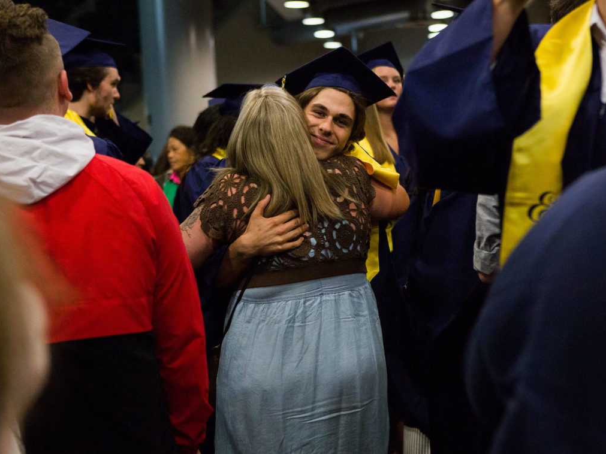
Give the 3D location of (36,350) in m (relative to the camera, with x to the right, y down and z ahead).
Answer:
(-0.27, 0.13, 0.61)

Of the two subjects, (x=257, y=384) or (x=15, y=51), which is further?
(x=257, y=384)

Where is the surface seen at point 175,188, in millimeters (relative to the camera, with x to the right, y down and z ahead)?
(-1004, -304, 4682)

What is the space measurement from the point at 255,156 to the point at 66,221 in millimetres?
661

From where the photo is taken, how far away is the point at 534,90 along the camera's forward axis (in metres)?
1.06

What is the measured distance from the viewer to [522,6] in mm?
1044

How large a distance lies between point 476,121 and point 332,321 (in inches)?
37.0

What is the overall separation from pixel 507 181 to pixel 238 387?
1.07m

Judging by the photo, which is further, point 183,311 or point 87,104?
point 87,104

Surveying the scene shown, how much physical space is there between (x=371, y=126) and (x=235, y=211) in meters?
1.50

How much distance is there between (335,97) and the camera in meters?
2.32

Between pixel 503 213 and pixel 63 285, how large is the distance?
83cm

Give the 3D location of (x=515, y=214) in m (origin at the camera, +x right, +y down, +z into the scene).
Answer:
(0.38, -0.02, 1.06)

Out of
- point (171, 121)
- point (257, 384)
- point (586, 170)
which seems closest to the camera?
point (586, 170)

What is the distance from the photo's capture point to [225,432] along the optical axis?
184cm

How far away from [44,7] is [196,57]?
271 cm

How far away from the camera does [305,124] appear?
1925 millimetres

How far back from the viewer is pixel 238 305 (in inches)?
74.0

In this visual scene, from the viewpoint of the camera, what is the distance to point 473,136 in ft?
3.43

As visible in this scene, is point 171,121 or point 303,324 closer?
point 303,324

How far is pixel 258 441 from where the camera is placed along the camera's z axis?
5.78 feet

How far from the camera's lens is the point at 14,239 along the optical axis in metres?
0.58

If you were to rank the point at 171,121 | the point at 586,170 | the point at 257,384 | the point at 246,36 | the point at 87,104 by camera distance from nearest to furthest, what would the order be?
the point at 586,170
the point at 257,384
the point at 87,104
the point at 171,121
the point at 246,36
